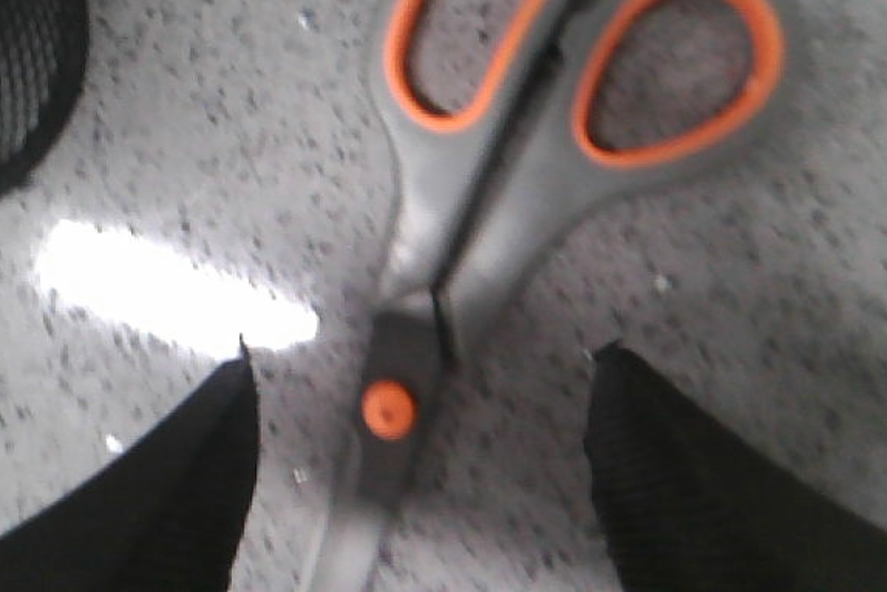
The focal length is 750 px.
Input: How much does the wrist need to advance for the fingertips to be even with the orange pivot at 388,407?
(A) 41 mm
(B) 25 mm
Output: (B)
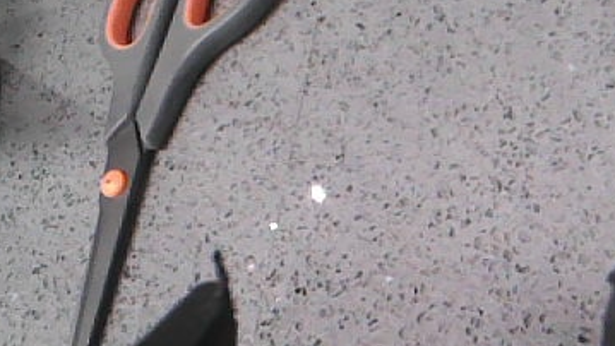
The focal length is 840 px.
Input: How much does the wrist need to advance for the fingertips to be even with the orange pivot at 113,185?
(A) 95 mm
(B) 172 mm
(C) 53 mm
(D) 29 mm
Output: (B)
